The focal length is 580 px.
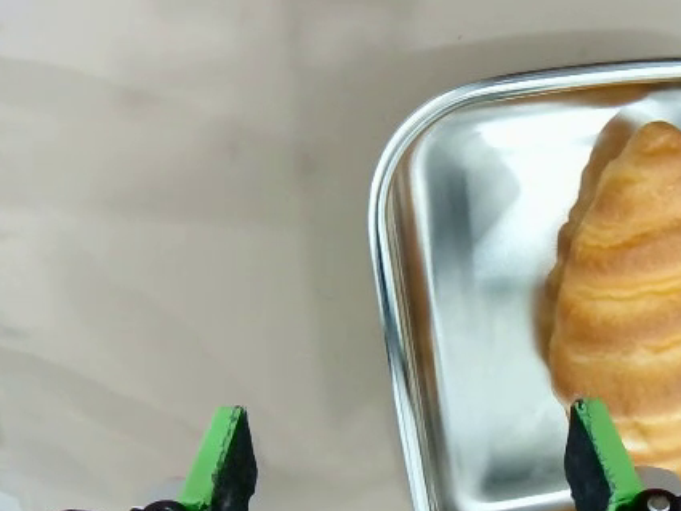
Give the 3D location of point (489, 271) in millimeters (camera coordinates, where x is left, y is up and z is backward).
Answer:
(-48, -5, -183)

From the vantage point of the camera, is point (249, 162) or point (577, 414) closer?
point (577, 414)

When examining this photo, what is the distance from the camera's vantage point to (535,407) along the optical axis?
0.20 metres

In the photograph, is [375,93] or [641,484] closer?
[641,484]

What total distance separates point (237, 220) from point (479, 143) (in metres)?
0.08

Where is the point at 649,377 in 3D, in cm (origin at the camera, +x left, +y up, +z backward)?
(-8.6, -3.5, -14.5)

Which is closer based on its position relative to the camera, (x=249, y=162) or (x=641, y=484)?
(x=641, y=484)

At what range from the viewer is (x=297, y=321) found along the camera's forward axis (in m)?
0.19

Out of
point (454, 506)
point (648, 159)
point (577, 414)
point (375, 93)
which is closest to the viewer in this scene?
point (577, 414)

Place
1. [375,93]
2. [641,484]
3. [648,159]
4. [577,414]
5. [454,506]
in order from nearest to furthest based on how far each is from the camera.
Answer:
[641,484], [577,414], [648,159], [375,93], [454,506]

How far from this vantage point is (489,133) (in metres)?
0.17

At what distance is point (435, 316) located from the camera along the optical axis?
0.19 meters

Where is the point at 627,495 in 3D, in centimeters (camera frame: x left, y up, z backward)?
(-5.2, -4.5, -9.2)

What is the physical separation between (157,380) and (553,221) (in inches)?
5.95

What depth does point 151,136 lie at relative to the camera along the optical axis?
176 mm

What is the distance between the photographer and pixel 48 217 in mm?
188

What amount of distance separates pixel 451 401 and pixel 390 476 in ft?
0.14

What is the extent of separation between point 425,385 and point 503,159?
0.269 feet

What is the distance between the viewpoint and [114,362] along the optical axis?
206 millimetres

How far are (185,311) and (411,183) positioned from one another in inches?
3.49

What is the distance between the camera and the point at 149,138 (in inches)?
6.93

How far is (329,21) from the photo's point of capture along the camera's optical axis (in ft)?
0.52

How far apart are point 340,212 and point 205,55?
0.06 metres
